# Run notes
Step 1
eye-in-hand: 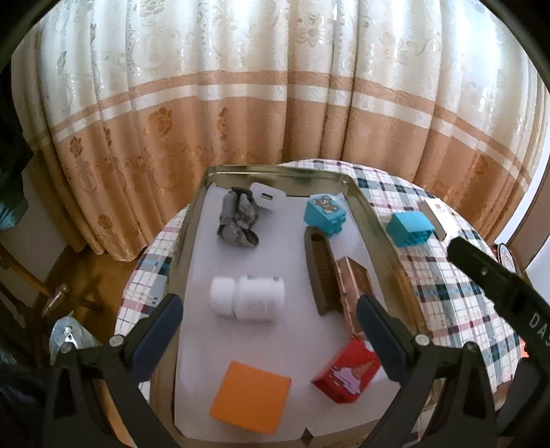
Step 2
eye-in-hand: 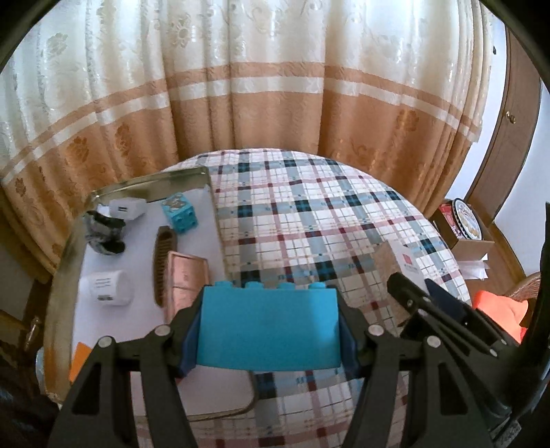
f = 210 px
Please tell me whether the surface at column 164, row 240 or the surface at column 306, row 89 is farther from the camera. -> My answer is the surface at column 306, row 89.
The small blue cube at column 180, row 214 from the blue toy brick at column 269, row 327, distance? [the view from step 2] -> roughly 18.9cm
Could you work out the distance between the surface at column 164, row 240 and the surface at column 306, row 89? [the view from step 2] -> Approximately 35.8cm.
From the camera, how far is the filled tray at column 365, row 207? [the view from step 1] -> 23.5cm.
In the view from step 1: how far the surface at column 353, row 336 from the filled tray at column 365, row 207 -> I get 15.7cm.
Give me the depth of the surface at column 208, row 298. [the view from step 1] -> Close to 17.8cm.
